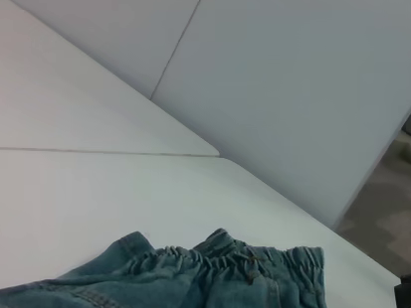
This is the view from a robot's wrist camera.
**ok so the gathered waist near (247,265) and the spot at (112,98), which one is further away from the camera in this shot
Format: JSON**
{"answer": "spot at (112,98)"}

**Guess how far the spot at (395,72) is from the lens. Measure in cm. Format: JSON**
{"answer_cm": 85.7}

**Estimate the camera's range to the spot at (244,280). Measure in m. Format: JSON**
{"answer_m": 0.452}

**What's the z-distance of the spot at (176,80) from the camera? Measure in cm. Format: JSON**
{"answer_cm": 102.9}

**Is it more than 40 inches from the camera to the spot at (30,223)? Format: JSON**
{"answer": false}

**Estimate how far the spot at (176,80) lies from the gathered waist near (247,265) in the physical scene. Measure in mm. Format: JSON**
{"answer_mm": 608}

